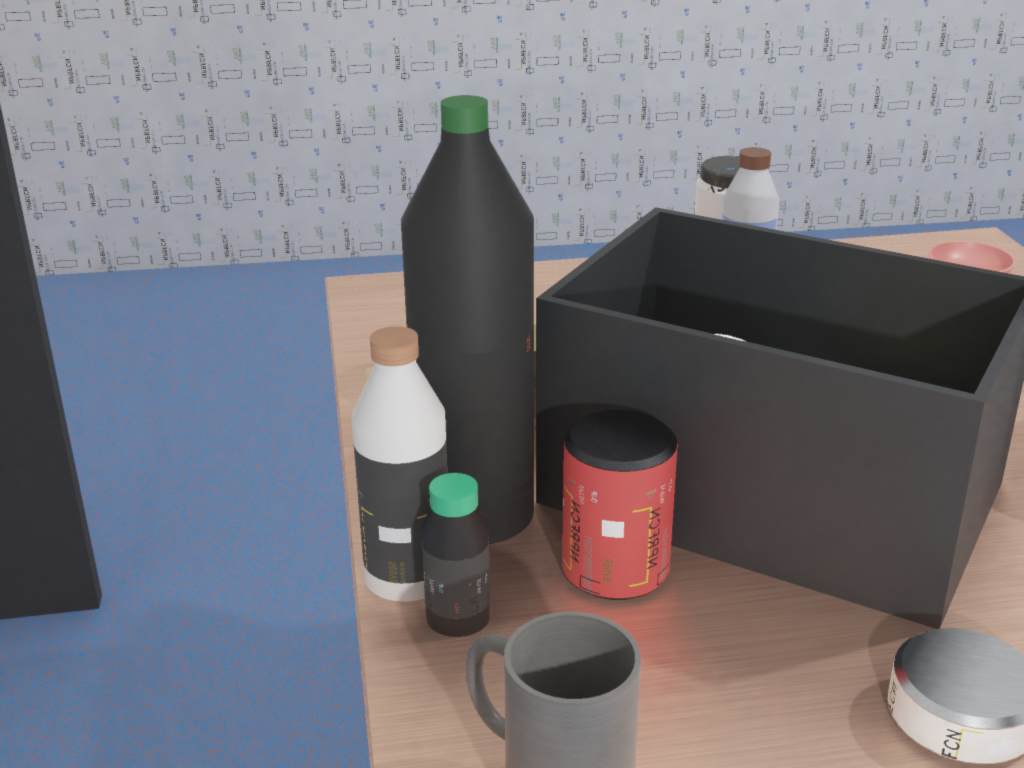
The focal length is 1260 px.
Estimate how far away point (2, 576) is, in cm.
199.9
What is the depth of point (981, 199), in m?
3.507
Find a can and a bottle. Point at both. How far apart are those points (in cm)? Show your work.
Can: at (618, 503), depth ≈ 80.6 cm
Bottle: at (456, 558), depth ≈ 78.6 cm
Gap across the image ≈ 10.8 cm
Depth gap = 80.6 − 78.6 = 2.0 cm
Distance = √(gap across the image² + depth gap²) = √(10.8² + 2.0²) = 11.0 cm
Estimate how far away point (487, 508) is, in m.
0.890
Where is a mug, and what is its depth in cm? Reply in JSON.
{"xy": [566, 672], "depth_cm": 69.5}
